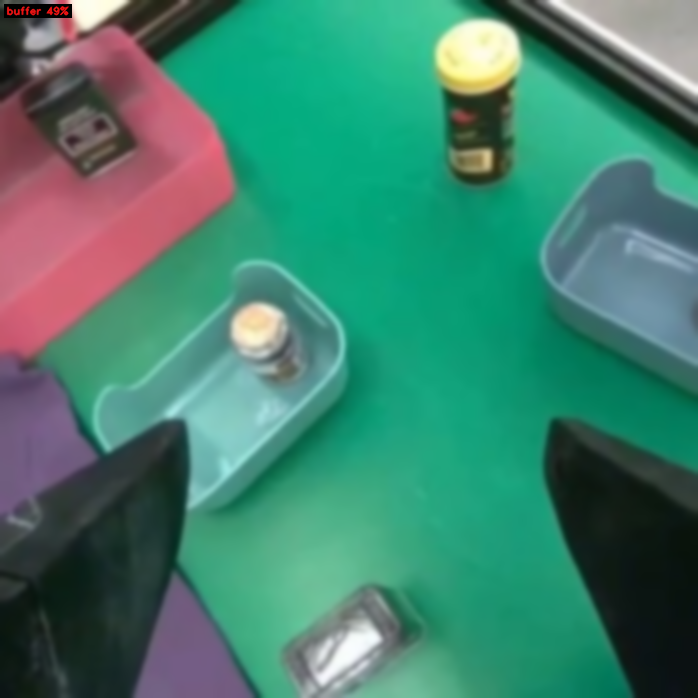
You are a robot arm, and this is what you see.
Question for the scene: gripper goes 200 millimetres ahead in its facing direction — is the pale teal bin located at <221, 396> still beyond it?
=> Yes.
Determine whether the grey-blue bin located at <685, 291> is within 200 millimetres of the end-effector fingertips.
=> No.
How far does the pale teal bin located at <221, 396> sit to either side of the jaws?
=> My estimate is 82 millimetres left.
